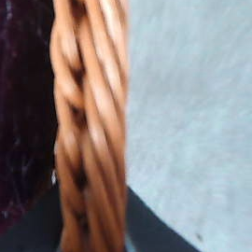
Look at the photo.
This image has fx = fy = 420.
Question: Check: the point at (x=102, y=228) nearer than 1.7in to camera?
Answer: No.

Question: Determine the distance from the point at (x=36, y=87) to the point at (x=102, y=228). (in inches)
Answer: Roughly 2.3in.

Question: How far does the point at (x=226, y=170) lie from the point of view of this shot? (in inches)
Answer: Roughly 10.2in.

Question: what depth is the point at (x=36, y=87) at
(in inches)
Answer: Roughly 5.1in.

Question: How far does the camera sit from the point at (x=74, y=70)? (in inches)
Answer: Roughly 3.4in.

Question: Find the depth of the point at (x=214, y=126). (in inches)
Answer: Roughly 10.3in.

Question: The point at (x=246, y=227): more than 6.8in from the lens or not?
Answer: Yes.

